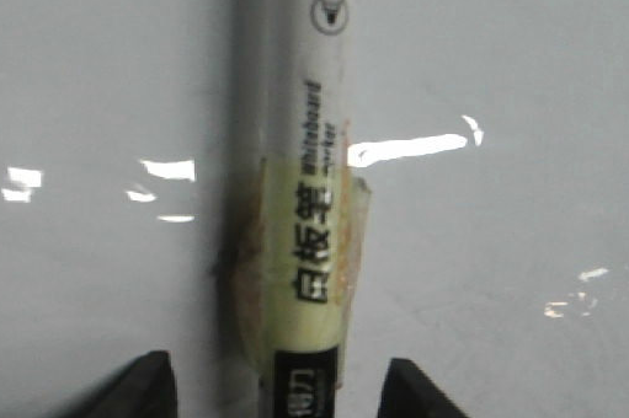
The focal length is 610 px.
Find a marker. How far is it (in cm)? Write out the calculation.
Pixel: (307, 245)
Endpoints: (260, 249), (350, 253)
Size in the image = sqrt((350 - 260)^2 + (253 - 249)^2) = 90 px
Physical size: about 1.7 cm
Distance from the camera = focal length * physical size / size in the image = 610 * 1.7 / 90 = 11.5 cm
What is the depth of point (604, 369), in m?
0.20
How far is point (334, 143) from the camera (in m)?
0.11
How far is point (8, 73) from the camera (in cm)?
10.4
